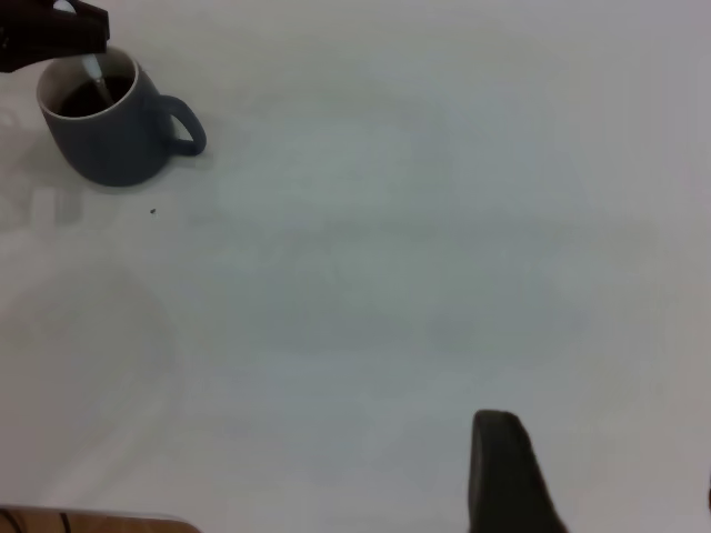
**Question:** I want the one farther from the camera, pixel (498, 60) or pixel (287, 416). Reply in plain English.
**Answer:** pixel (498, 60)

**Question:** I need to know if pixel (137, 323) is closer than 1000 mm to the camera. Return a boolean.
**Answer:** True

**Question:** What is the distance between the camera and pixel (314, 141), in mm? Reply in plain English.
**Answer:** Estimated at 619 mm.

**Question:** Pixel (211, 54) — depth, in mm? Reply in plain English.
**Answer:** Somewhere near 681 mm.

